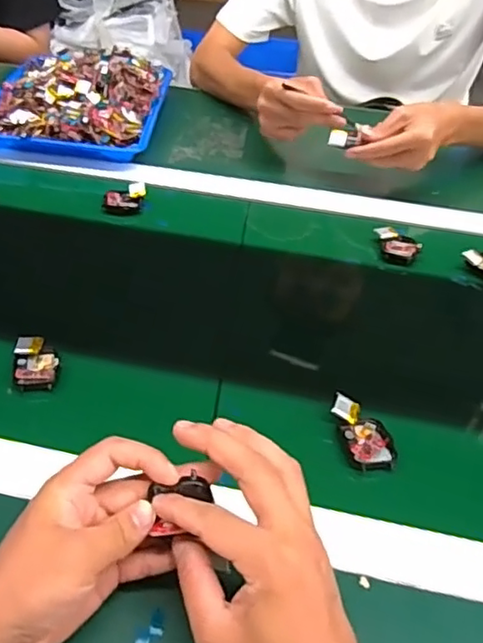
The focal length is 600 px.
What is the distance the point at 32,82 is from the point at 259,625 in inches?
30.54

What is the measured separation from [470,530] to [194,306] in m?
0.693

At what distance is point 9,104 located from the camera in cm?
77.0

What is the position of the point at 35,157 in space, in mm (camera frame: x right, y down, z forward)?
(-265, -211, 726)

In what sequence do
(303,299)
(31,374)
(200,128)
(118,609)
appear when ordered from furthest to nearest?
(303,299)
(200,128)
(31,374)
(118,609)

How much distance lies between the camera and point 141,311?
4.348ft

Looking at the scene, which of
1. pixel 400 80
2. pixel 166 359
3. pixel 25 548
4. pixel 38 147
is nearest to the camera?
pixel 25 548

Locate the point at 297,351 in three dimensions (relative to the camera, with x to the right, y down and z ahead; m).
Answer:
(0.107, 0.057, 1.235)

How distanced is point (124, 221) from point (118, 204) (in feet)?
0.072

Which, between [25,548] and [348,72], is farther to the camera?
[348,72]

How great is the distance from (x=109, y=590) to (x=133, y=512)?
53mm

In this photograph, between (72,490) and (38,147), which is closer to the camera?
(72,490)

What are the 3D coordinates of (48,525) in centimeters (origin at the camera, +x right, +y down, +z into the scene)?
(-10.5, 10.9, 32.3)

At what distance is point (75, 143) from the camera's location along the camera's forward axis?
2.382ft

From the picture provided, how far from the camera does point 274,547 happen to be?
1.015ft

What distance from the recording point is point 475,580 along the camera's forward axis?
430 mm

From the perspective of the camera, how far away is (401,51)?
3.094 ft

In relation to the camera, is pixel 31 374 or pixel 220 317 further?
pixel 220 317

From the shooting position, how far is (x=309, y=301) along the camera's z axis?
120.2 cm

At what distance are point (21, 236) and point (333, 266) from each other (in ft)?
2.174

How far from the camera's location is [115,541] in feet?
1.104

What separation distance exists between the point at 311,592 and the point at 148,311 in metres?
1.053

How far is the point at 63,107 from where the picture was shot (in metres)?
0.782
